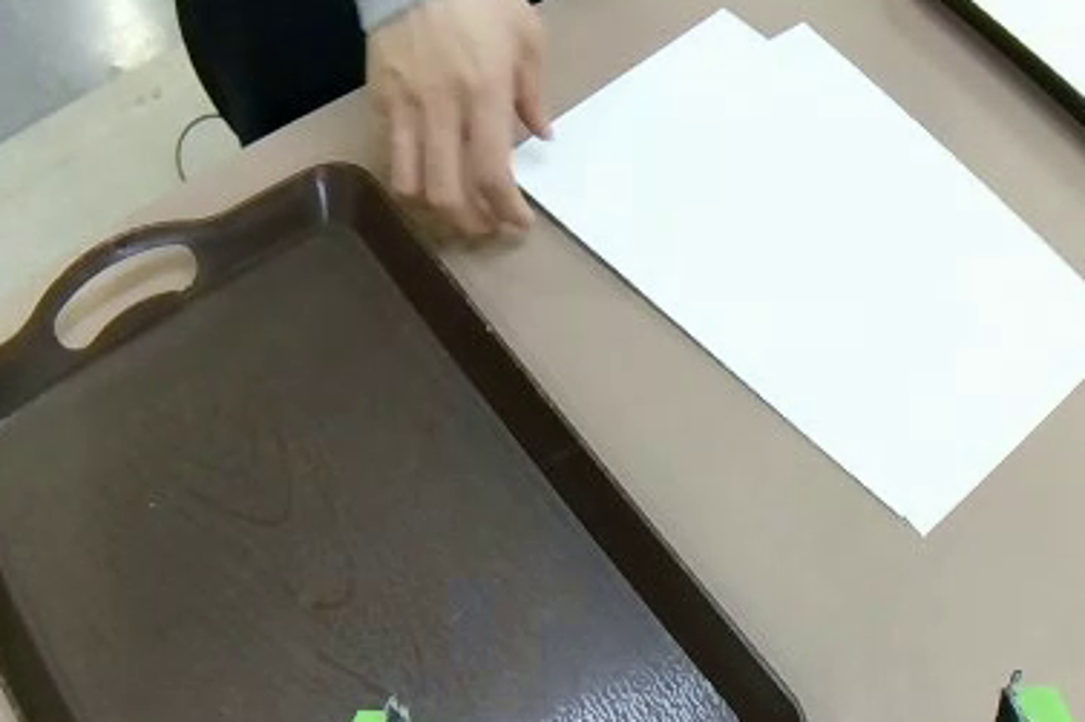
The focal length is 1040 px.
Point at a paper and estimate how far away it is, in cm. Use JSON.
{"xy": [746, 176], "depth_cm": 60.1}
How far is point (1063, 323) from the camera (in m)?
0.599
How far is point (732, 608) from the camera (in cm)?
48.7
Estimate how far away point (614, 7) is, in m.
0.647
